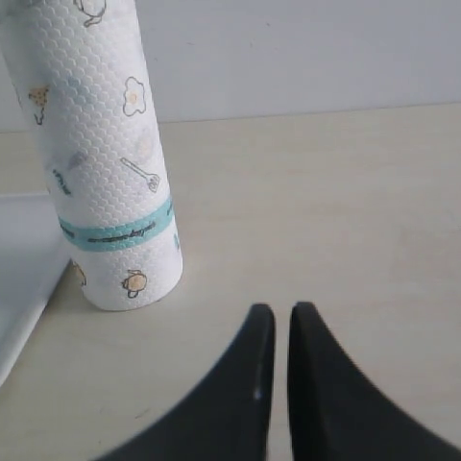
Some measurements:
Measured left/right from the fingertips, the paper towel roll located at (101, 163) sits 12 cm left.
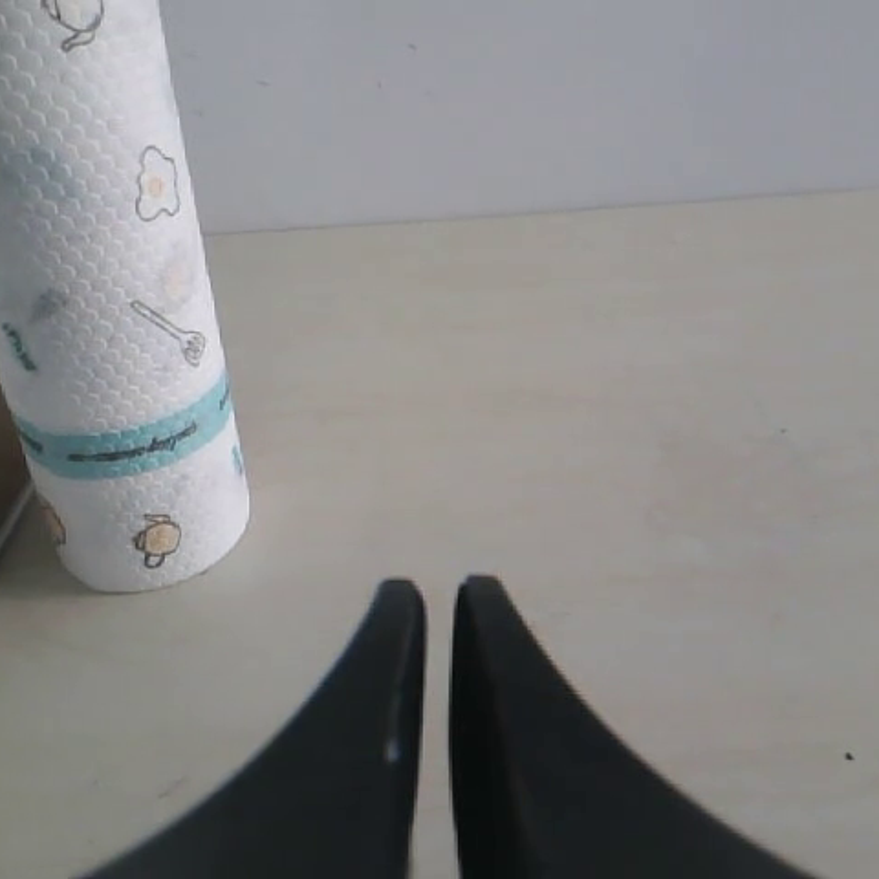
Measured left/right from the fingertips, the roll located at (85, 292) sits 12 cm left.
